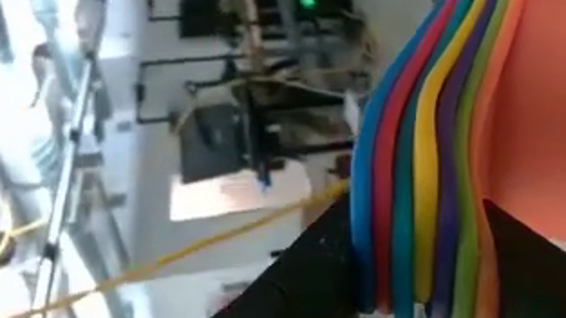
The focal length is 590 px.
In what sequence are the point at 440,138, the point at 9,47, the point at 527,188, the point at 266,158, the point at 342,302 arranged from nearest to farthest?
1. the point at 342,302
2. the point at 440,138
3. the point at 527,188
4. the point at 266,158
5. the point at 9,47

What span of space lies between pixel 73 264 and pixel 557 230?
16.867 feet

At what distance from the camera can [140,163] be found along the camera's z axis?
5.12 m

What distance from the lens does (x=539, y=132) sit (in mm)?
111

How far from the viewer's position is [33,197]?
4934 mm

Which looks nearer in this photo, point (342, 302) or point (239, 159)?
point (342, 302)

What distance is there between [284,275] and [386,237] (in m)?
0.02

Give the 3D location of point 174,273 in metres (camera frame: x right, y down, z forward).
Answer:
(-0.896, 0.969, 5.188)

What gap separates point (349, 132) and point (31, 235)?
2.52 meters

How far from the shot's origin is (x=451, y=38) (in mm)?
107

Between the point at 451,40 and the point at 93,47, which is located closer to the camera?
the point at 451,40

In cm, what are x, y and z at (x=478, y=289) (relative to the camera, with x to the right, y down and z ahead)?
(2.9, 2.0, 8.6)

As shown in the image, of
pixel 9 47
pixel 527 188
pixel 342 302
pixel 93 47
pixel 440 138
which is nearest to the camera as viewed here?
pixel 342 302

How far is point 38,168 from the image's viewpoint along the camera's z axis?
4925 millimetres

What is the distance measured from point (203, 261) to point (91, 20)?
2288 mm

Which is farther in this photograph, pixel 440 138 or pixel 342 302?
pixel 440 138

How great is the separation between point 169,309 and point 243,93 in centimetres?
204.6

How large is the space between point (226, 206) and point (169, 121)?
0.93 meters

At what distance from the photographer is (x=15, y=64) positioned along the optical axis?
4.82m

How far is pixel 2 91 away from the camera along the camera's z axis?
15.481 ft

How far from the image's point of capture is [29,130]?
4.85 metres

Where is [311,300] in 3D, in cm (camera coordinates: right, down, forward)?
(0.4, 1.6, 6.9)

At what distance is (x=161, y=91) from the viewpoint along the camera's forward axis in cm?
508.1
